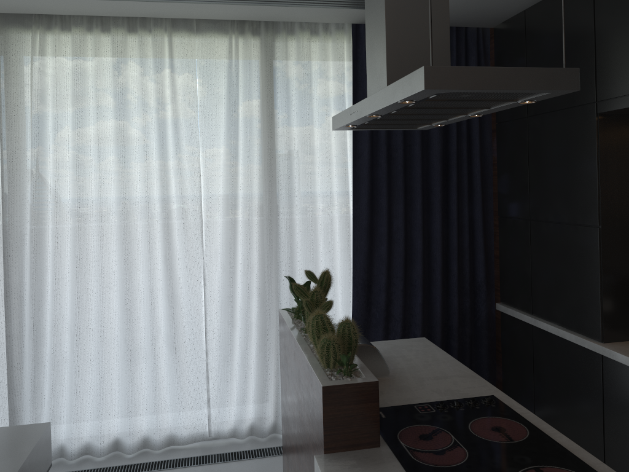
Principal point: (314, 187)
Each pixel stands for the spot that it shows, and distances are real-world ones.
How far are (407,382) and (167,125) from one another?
6.61 feet

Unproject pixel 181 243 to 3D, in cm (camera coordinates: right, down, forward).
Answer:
(-80, 34, 326)

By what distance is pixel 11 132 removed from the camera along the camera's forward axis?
3065 mm

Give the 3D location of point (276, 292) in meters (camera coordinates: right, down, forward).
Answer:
(-0.24, 0.65, 3.38)

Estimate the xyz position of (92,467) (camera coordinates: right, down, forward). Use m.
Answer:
(-1.25, 1.58, 3.07)

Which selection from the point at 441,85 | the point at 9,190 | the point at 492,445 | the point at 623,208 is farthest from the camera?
the point at 9,190

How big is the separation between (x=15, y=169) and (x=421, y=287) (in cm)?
251

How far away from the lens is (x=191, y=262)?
3.26 meters

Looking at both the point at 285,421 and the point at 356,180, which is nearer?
the point at 285,421

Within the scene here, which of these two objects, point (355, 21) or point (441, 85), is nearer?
point (441, 85)

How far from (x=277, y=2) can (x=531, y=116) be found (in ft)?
5.20

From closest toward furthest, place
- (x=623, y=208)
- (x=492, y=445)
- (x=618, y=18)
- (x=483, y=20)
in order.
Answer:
(x=492, y=445) < (x=618, y=18) < (x=623, y=208) < (x=483, y=20)

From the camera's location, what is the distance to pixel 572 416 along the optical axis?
2.84 metres

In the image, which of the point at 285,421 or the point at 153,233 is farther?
the point at 153,233

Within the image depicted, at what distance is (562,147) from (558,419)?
148cm

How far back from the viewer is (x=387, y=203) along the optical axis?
3.41 meters

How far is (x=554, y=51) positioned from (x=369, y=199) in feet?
4.37

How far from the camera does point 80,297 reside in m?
3.11

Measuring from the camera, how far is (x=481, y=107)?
5.87ft

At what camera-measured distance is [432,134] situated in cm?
348

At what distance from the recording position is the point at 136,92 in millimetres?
3239

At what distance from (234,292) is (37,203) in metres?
1.23

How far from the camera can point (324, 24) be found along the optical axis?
11.2ft
